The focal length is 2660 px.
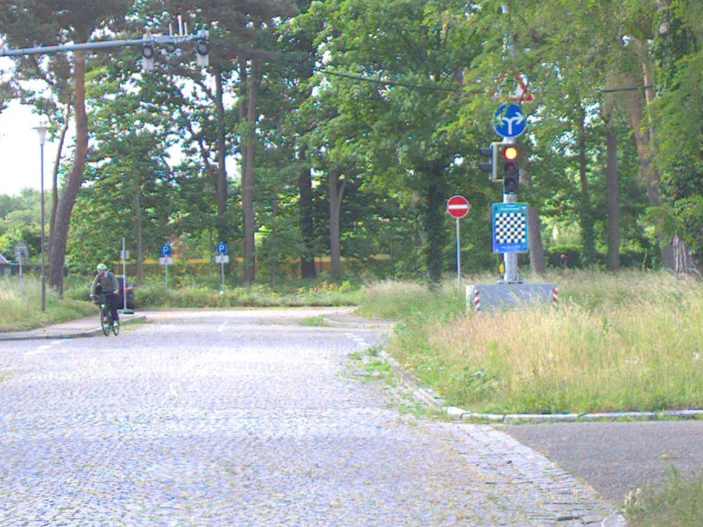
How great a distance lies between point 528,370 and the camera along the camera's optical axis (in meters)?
29.0

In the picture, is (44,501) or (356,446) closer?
(44,501)

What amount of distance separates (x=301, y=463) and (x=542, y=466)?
6.13 ft

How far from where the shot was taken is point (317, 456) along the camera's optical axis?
67.0ft

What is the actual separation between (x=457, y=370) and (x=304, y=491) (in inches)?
624

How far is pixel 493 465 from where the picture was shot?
20.5 meters

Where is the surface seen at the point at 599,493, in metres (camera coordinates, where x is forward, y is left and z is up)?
(18.21, -1.70, -1.56)

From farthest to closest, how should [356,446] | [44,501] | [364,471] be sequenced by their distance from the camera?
[356,446] > [364,471] > [44,501]

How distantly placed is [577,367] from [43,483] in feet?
34.3

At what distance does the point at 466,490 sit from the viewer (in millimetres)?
18260

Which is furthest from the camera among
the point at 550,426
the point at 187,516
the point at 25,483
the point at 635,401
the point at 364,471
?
the point at 635,401

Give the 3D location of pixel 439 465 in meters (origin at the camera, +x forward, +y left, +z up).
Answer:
(19.93, -0.66, -1.51)

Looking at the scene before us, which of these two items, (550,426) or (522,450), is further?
(550,426)

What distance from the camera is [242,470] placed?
19.1 m

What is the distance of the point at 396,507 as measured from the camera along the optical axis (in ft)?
54.4

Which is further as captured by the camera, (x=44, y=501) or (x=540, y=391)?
(x=540, y=391)

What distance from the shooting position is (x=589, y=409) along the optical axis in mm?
26457

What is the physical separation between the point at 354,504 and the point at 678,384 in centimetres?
1063

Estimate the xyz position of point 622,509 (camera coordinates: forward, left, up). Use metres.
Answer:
(16.97, -1.73, -1.56)

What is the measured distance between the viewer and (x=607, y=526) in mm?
15939

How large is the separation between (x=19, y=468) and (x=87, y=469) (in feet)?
1.95

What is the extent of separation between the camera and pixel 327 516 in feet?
52.2

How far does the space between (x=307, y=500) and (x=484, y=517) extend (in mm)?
1421
